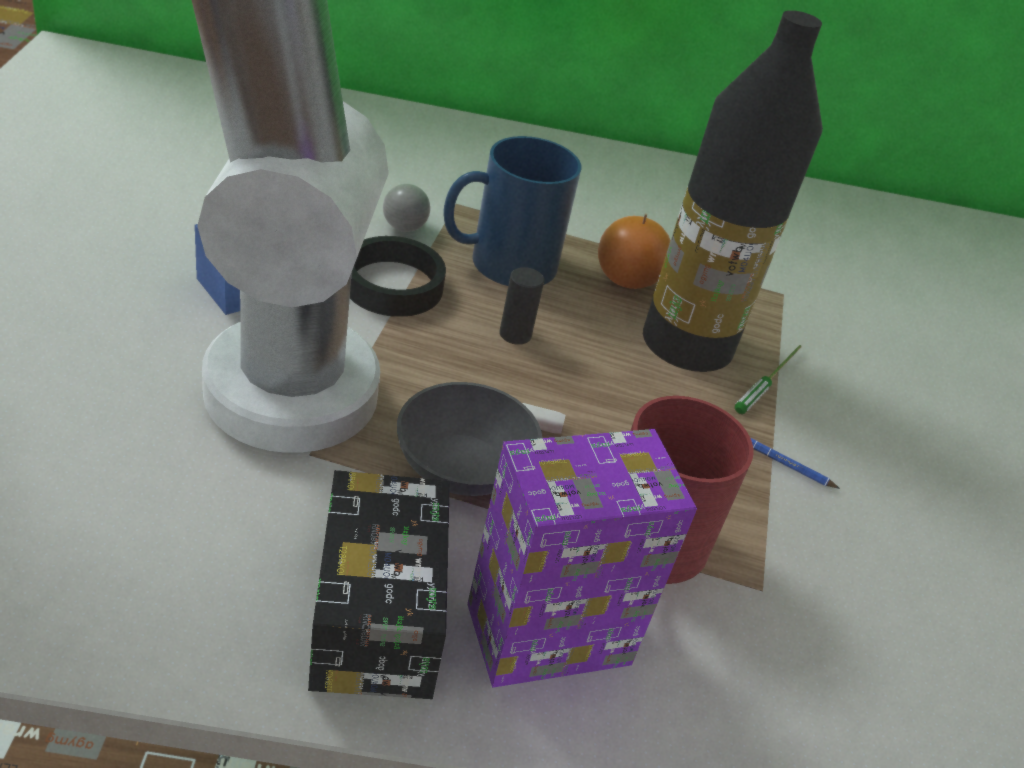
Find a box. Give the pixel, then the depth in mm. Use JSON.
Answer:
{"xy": [575, 553], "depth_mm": 588}

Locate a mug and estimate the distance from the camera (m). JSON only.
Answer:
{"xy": [519, 207], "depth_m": 0.940}

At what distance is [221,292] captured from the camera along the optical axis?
886 mm

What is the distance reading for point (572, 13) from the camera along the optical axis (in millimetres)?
1178

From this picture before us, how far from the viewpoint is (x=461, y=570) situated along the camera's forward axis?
73.0 cm

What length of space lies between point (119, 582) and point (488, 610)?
0.790 feet

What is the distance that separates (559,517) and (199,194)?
0.624 metres

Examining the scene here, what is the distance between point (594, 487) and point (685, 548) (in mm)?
164

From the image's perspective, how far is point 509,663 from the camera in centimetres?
64.8

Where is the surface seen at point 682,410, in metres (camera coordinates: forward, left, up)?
(0.749, -0.123, -0.019)

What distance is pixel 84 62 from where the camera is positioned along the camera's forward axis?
3.904 ft

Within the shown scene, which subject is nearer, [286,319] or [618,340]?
[286,319]

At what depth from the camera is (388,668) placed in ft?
2.052

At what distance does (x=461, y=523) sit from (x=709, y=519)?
18.0 centimetres

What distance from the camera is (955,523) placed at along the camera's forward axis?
85.0 cm

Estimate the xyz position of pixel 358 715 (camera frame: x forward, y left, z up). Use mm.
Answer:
(633, 93, -202)

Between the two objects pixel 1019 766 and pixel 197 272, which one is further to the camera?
pixel 197 272

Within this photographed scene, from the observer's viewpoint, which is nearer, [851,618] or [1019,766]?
[1019,766]

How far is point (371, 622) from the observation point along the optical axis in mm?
602
